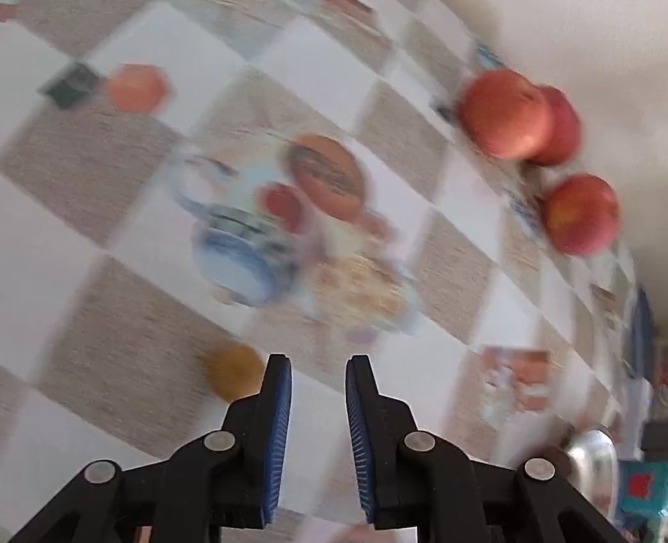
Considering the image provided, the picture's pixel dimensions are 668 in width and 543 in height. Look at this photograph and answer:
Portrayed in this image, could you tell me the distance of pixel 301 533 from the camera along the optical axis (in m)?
0.157

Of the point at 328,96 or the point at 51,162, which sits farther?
the point at 328,96

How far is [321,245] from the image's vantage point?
7.51 inches

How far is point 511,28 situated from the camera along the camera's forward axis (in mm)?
326

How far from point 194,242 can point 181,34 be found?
0.367 ft

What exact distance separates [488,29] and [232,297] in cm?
38.0

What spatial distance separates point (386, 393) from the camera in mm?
198

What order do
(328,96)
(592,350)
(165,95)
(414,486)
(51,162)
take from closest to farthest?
(414,486)
(51,162)
(165,95)
(328,96)
(592,350)

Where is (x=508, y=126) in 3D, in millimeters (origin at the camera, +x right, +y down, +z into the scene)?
(128, -104, 253)

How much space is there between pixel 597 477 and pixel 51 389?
0.472 m

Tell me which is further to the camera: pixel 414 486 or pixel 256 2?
pixel 256 2

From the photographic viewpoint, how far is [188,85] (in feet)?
0.539

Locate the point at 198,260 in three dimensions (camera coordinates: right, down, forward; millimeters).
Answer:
(-56, -4, 157)

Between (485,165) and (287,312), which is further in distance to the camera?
(485,165)

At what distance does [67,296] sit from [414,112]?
0.753 ft

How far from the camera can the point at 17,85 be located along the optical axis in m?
0.117

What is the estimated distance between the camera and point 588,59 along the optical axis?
0.313 metres

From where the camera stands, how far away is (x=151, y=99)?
0.504 feet

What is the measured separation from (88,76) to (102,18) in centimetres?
3.8

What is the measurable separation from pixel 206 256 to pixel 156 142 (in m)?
0.056

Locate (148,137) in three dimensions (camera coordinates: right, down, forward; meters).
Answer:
(-0.080, -0.058, 0.151)

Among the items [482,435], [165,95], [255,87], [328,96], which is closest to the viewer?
[165,95]

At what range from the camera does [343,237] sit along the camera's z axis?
0.198m
